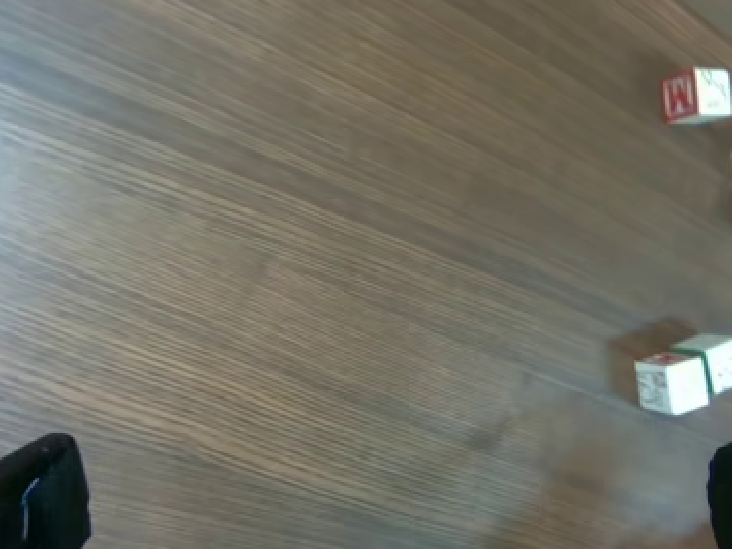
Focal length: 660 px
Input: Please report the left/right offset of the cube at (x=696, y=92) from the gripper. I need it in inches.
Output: right: 7.3in
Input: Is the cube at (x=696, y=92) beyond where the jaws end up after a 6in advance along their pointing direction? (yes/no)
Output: yes
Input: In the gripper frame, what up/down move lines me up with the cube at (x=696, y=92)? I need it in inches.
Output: down: 1.3in
